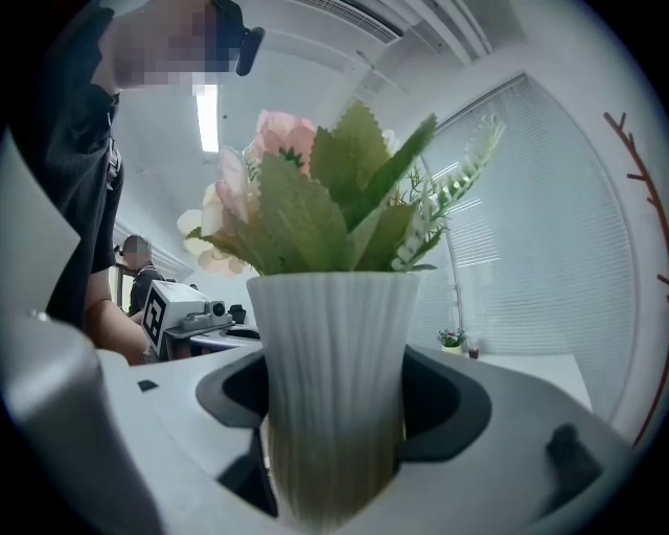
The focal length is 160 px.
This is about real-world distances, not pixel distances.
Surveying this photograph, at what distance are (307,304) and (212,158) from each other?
9.576ft

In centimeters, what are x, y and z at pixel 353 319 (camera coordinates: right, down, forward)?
(0.8, 2.4, 6.9)

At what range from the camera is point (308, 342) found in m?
0.069

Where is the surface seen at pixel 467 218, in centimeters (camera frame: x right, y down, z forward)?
(86.3, -31.2, 83.2)

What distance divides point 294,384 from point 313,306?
1.92 inches

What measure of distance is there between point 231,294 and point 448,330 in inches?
110.88

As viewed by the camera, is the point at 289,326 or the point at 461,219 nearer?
the point at 289,326

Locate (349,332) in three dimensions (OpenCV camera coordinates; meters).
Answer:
(0.006, 0.031, 0.069)

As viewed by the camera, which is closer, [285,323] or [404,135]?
[285,323]

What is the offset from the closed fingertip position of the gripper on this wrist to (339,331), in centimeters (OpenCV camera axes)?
(0.9, -2.3, -3.8)

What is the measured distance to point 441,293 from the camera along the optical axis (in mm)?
978

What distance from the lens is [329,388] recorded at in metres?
0.071

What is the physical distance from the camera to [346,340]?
69 mm

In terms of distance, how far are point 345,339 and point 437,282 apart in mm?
1190

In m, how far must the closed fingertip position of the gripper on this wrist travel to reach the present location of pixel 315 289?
0.058

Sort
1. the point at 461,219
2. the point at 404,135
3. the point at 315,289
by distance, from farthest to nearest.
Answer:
the point at 404,135 > the point at 461,219 > the point at 315,289

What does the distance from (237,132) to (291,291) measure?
94.33 inches

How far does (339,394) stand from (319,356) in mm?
27

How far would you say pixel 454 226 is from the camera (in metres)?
0.912

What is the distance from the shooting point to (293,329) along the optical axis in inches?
2.76

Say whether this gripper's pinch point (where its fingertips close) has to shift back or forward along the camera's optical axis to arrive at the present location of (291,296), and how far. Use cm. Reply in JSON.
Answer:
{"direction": "back", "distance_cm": 3.8}

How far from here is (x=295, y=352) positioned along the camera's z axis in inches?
2.80

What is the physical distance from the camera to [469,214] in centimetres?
81.8

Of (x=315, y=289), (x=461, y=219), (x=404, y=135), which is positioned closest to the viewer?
(x=315, y=289)

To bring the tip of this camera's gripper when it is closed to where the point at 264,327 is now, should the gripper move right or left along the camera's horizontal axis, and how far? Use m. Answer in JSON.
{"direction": "left", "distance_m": 0.030}

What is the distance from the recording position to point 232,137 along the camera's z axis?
1.398 meters

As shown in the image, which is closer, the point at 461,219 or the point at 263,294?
the point at 263,294
